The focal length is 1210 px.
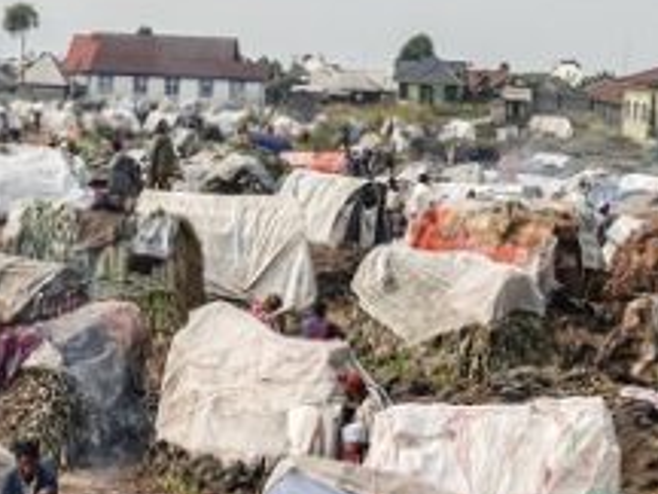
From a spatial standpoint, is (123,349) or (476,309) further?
(476,309)

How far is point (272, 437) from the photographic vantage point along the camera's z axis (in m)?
10.7

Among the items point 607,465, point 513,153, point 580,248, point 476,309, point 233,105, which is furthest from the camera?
point 233,105

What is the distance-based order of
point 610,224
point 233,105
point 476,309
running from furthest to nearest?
point 233,105, point 610,224, point 476,309

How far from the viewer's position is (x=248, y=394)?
35.7 feet

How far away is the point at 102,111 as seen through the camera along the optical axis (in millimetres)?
48551

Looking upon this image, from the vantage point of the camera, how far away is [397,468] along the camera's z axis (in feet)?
31.3

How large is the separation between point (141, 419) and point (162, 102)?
4480 centimetres

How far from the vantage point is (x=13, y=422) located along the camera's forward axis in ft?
35.6

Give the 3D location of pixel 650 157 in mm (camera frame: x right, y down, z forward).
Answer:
(11714, -3406, 46855)

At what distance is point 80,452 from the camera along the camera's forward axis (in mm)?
11209

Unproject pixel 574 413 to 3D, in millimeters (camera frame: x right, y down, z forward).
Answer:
(1748, 1197, 9258)

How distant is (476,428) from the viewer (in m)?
9.52

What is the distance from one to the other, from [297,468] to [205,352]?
419cm

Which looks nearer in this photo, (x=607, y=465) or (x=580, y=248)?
(x=607, y=465)

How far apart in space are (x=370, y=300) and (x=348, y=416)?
18.1ft

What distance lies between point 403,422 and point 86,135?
2765 cm

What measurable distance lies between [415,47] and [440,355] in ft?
183

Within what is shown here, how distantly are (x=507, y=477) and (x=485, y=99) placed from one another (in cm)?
5305

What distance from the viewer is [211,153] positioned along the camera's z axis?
31.3m

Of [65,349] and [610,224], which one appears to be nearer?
[65,349]

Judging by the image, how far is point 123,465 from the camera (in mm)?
11335

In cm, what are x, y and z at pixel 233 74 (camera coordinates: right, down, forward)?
(-514, -913, 6360)
